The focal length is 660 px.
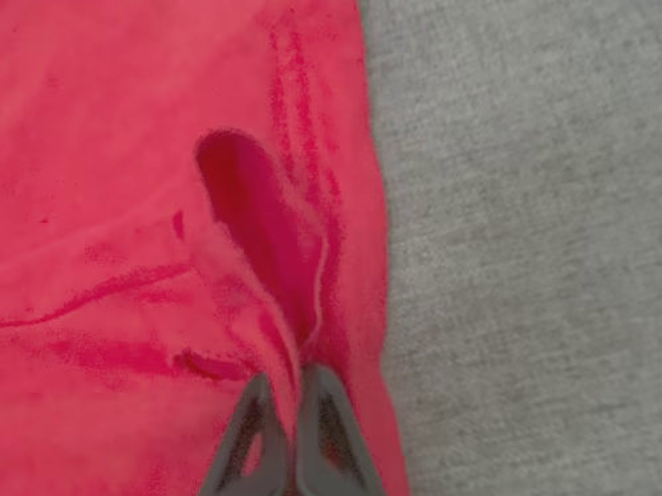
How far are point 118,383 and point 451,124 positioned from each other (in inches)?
3.05

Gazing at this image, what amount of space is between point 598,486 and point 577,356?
19 millimetres

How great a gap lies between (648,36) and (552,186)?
3.6 cm

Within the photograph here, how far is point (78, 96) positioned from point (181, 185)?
3.9 centimetres

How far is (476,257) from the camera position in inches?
4.52

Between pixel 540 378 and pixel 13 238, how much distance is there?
0.10 meters

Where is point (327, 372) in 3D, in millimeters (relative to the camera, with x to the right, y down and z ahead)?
(-1, 18, 96)

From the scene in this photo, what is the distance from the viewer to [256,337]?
0.10m

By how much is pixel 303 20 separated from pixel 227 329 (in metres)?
0.07

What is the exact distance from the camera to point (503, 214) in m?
0.12

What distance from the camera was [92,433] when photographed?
11.1 cm

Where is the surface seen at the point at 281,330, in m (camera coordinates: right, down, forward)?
(-0.008, 0.013, 0.099)

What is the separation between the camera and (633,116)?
0.12 metres

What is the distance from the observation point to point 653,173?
11.5 cm

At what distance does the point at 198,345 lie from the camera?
0.361 ft

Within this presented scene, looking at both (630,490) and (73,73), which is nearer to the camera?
(630,490)

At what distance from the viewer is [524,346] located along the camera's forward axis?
10.8 centimetres

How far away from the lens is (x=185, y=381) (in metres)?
0.11

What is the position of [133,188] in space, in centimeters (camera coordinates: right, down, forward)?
(-4.0, -1.2, 12.8)
